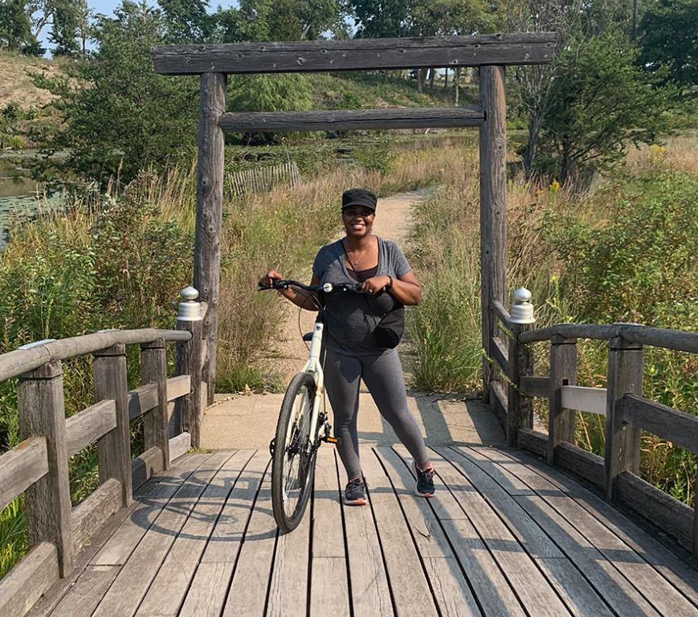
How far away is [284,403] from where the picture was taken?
3.75 metres

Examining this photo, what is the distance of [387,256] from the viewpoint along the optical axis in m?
4.13

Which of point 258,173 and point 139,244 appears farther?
point 258,173

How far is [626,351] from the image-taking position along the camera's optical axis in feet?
14.4

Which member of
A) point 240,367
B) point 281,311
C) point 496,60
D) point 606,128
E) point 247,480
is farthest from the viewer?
point 606,128

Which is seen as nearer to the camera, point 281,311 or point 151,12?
point 281,311

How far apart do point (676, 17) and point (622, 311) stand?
62.3m

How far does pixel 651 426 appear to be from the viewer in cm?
405

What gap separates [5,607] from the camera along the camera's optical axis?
9.24 ft

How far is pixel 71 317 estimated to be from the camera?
288 inches

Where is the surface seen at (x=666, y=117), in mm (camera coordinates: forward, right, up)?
(17472, 6209, 3726)

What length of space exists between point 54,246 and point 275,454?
5697mm

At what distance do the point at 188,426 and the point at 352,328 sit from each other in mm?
2696

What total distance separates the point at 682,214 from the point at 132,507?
5988 millimetres

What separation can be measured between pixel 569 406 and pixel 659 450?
2.46ft

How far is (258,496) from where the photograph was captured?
4.52 meters

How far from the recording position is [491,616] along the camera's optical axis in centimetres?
304

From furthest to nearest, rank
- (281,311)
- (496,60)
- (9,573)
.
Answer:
(281,311) > (496,60) > (9,573)

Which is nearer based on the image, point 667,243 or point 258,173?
point 667,243

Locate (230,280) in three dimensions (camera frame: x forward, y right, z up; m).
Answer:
(9.31, -1.27, 0.29)

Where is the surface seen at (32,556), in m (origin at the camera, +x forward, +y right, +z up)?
(3.13, -1.15, -0.90)

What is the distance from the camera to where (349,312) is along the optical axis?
13.4ft

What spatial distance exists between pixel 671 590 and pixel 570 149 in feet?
50.3
